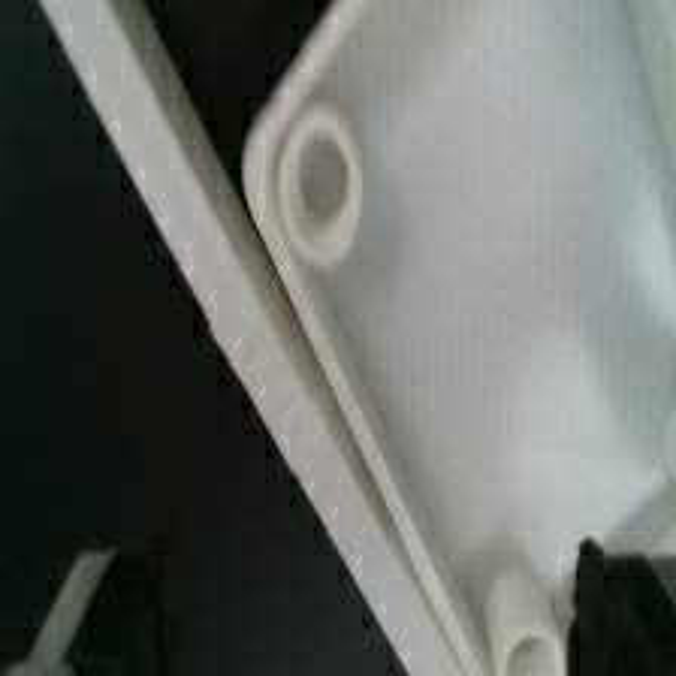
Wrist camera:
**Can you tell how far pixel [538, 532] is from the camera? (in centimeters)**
24.6

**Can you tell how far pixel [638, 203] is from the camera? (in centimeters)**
20.8

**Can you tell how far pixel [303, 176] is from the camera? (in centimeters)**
20.9

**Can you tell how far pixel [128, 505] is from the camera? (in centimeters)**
25.8

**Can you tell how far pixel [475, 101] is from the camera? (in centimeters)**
20.3

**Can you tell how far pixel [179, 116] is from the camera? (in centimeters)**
19.6

